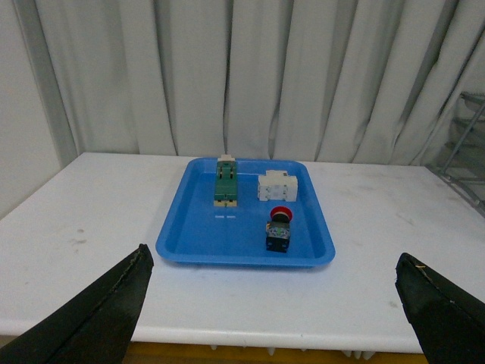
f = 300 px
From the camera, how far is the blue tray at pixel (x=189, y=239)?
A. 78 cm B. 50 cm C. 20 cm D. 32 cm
B. 50 cm

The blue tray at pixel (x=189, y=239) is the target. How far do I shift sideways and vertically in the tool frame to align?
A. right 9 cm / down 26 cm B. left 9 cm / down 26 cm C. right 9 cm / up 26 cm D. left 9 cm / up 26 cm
B. left 9 cm / down 26 cm

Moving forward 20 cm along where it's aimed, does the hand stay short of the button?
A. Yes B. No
A. Yes

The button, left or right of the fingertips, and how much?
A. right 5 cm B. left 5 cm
A. right 5 cm

